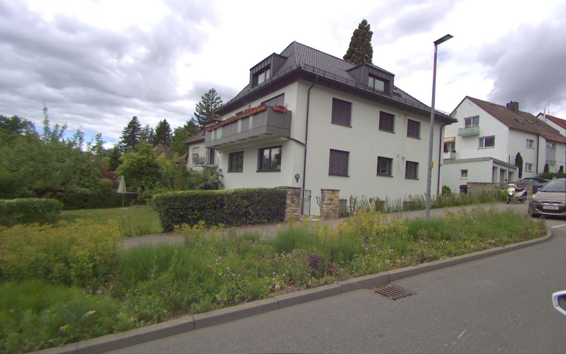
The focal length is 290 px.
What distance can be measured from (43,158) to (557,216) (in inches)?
745

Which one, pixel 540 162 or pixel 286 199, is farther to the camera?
pixel 540 162

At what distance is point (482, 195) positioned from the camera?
56.8ft

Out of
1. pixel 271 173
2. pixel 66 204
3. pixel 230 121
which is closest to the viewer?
pixel 271 173

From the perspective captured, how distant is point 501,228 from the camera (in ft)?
23.3

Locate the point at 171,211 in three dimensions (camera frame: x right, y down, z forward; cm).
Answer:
(-342, 94, 869)

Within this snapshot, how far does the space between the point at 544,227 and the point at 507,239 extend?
2.58m

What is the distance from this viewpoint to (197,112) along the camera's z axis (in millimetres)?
78793

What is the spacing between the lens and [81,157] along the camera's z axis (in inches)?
437

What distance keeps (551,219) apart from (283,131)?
11.1 m

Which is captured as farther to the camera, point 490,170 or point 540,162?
point 540,162

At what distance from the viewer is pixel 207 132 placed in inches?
856

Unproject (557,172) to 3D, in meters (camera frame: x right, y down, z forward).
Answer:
(28.51, -0.67, 30.36)

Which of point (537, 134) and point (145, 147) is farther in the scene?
point (537, 134)

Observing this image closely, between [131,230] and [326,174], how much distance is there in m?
10.2

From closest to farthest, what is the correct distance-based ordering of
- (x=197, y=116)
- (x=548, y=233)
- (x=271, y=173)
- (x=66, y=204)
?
(x=548, y=233)
(x=271, y=173)
(x=66, y=204)
(x=197, y=116)

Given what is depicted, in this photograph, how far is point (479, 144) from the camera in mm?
35740

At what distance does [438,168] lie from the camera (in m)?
22.2

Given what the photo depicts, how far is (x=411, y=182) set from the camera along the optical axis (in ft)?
67.0

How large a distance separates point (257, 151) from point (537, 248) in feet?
46.7

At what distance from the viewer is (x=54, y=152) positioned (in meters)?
11.1

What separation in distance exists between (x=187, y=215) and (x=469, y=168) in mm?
24669

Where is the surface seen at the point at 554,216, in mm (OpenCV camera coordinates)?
(10008, 1353, 10775)
